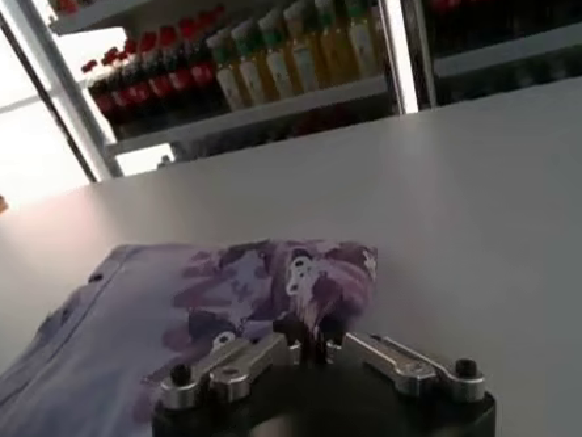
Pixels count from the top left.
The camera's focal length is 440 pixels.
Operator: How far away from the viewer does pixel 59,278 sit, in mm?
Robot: 469 mm
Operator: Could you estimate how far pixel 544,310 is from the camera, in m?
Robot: 0.228 m
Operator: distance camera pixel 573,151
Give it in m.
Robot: 0.348 m
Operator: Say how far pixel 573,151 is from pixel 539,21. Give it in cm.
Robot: 70.3 cm
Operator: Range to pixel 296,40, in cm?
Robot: 104.6 cm
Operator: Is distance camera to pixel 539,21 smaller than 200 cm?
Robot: yes
